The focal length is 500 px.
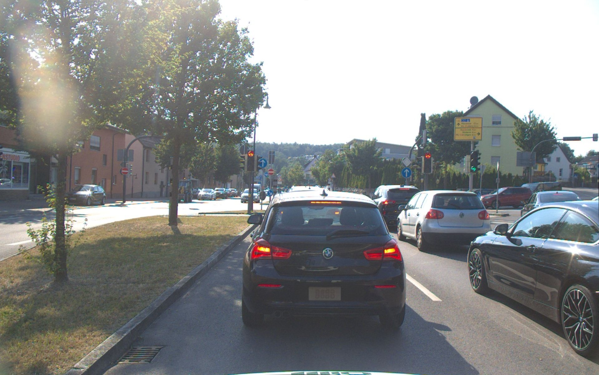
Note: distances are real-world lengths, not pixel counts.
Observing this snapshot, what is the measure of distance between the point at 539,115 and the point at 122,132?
2126 inches

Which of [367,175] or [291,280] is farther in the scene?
[367,175]

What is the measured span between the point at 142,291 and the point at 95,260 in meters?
3.44

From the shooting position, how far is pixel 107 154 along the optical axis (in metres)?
51.2

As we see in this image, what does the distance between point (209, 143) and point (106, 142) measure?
3832 cm

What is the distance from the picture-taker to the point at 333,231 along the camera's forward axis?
4.98m

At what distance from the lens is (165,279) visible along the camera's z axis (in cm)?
745

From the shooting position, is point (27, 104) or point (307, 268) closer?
point (307, 268)

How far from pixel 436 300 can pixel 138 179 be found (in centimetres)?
5821

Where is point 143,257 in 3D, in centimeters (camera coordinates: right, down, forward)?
(-311, 135, 973)

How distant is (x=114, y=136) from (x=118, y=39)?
4982 centimetres

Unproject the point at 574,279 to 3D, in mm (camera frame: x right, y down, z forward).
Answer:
(2693, 900, 5015)

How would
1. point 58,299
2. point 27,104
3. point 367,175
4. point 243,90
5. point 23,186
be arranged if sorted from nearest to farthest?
1. point 58,299
2. point 27,104
3. point 243,90
4. point 23,186
5. point 367,175

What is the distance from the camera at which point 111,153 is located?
52.1 metres

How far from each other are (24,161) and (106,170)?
14.9 meters

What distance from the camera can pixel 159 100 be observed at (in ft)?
53.3

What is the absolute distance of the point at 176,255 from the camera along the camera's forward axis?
10053 millimetres

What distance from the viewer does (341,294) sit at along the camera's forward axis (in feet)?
16.2

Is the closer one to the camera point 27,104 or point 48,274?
point 27,104

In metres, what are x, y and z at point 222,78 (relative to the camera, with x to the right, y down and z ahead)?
(-2.66, -3.29, 16.40)

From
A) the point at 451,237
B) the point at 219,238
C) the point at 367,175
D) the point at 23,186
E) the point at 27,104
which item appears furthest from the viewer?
the point at 367,175

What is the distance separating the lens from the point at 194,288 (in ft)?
24.4

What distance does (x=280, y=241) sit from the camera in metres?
4.92
